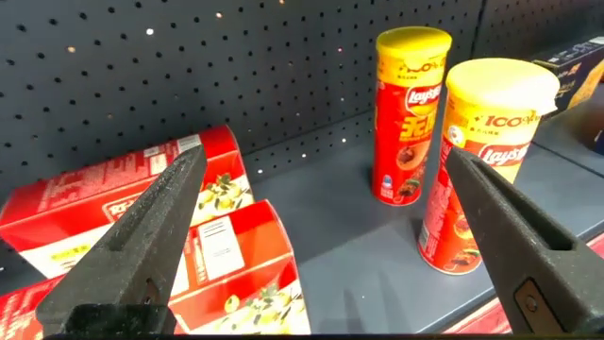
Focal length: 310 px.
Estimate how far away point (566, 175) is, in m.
0.428
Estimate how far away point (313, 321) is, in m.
0.305
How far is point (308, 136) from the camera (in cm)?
47.2
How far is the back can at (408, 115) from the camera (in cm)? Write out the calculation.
Real size ≈ 6.4 cm
Endpoints: (374, 115), (435, 116)
Size in the image = √((435 − 374)² + (116 − 115)²) = 61 px
Distance = focal length × real size / size in the image = 310 × 6.4 / 61 = 32.5 cm
